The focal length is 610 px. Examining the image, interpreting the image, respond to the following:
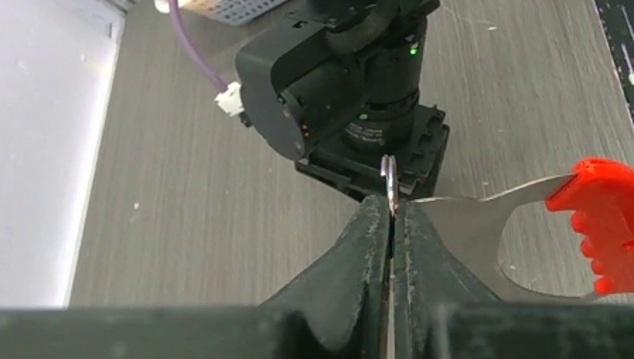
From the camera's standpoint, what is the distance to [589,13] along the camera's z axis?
19.58 inches

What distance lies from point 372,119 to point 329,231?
223 millimetres

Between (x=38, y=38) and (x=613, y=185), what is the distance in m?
0.946

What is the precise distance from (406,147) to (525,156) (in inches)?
4.82

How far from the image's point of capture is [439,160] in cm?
45.4

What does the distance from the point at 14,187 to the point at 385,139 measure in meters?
0.618

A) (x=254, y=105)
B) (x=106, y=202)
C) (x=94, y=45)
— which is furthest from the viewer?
(x=94, y=45)

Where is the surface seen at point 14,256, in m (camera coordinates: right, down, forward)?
(-0.374, 0.095, 0.829)

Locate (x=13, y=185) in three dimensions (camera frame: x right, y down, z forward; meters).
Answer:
(-0.390, 0.006, 0.852)

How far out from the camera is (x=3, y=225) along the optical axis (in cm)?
82.7

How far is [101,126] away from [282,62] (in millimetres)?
709

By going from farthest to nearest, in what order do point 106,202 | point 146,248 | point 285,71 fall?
point 106,202, point 146,248, point 285,71

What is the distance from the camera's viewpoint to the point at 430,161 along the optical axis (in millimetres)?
439

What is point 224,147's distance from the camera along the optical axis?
749 mm

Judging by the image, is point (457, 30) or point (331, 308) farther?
point (457, 30)

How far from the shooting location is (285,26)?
1.141 feet

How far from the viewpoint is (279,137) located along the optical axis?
34.9 cm

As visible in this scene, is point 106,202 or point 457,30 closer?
point 457,30

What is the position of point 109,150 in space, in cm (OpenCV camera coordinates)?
(-28.9, -4.3, 91.1)

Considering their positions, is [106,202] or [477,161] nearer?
[477,161]

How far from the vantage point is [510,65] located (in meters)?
0.532

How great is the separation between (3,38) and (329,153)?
661 mm

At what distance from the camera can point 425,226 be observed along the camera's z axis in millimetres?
122
